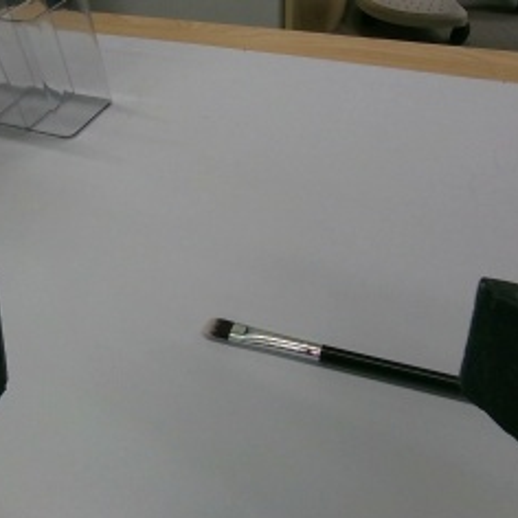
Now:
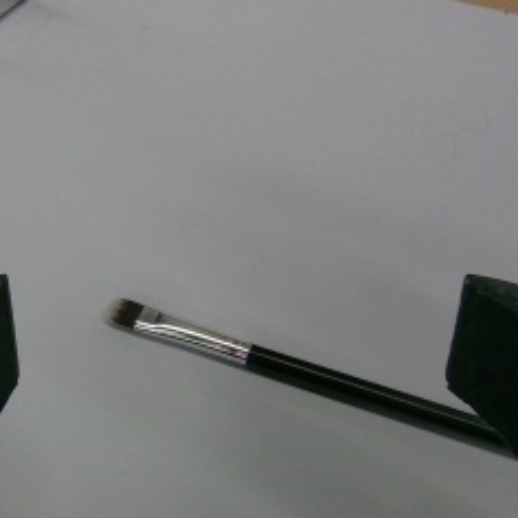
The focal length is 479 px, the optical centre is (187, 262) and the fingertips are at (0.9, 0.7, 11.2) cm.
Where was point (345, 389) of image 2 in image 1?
[403, 375]
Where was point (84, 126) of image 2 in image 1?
[168, 194]
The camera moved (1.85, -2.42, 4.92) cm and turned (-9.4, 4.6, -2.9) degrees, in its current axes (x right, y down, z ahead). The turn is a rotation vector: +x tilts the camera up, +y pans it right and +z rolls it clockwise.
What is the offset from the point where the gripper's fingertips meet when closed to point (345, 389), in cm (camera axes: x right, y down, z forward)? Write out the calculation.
Same point in image 1: (403, 375)
Lens distortion: small
Without the rotation = (403, 375) rotated by (9.4, -4.6, 2.9) degrees = (350, 301)
Disparity in y = 301 - 389 = -88 px
Pixels from centre = 301 - 262 = 39 px
Depth = (focal length * move down - pixels from centre * move ahead) / disparity = (479 * (-2.42) - 39 * 4.92) / (-88) = (-1159.18 - 191.88) / (-88) = -1351.06 / (-88) = 15.4 cm
Right of the camera = (x - centre x) * depth / focal length = (345 - 187) * 15.4 / 479 = 5.1 cm
Down from the camera = (y - centre y) * depth / focal length = (389 - 262) * 15.4 / 479 = 4.1 cm
Offset = (right, down, depth) - fingertips = (5.1, 4.1, 15.4) - (0.9, 0.7, 11.2) = (4.2, 3.4, 4.2) cm
If I closed now, would that point be between the fingertips? no
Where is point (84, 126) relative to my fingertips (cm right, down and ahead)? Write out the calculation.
Same point in image 1: (168, 194)
Lens distortion: small
Without the rotation = (168, 194) rotated by (9.4, -4.6, 2.9) degrees = (133, 109)
Disparity in x = 133 - 84 = 49 px
Pixels from centre = 133 - 187 = -54 px
Depth = (focal length * move right - pixels from centre * move ahead) / disparity = (479 * 1.85 - (-54) * 4.92) / 49 = (886.15 - (-265.68)) / 49 = 1151.83 / 49 = 23.5 cm
Right of the camera = (x - centre x) * depth / focal length = (84 - 187) * 23.5 / 479 = -5.1 cm
Down from the camera = (y - centre y) * depth / focal length = (126 - 262) * 23.5 / 479 = -6.7 cm
Offset = (right, down, depth) - fingertips = (-5.1, -6.7, 23.5) - (0.9, 0.7, 11.2) = (-6.0, -7.4, 12.3) cm
If I closed now, would that point be between the fingertips? no
